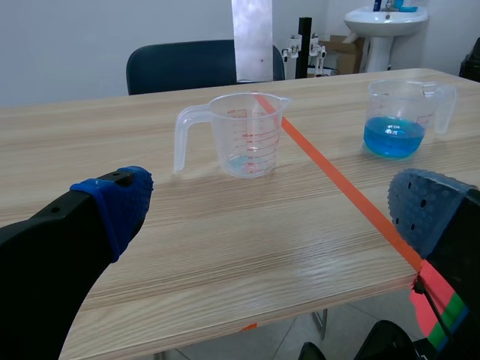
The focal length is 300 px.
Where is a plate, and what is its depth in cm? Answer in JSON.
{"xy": [253, 38], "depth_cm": 33.7}
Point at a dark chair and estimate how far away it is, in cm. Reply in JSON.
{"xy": [188, 67], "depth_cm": 81.9}
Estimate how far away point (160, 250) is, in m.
0.28
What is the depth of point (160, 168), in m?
0.41
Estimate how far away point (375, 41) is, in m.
2.44
